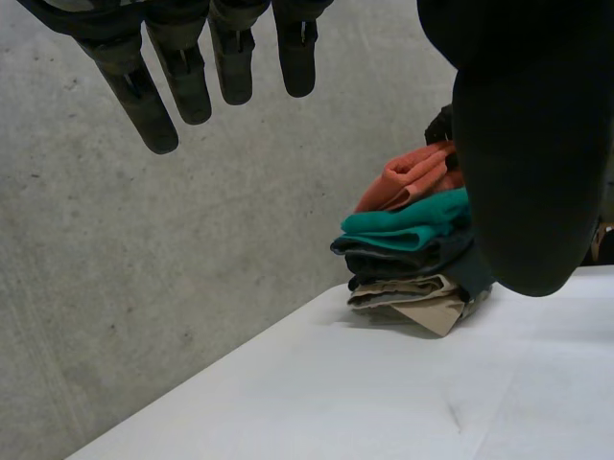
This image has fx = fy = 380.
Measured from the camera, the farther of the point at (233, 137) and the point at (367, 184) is the point at (367, 184).
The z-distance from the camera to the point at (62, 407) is twenty-three inches.
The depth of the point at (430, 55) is sixty-five inches.
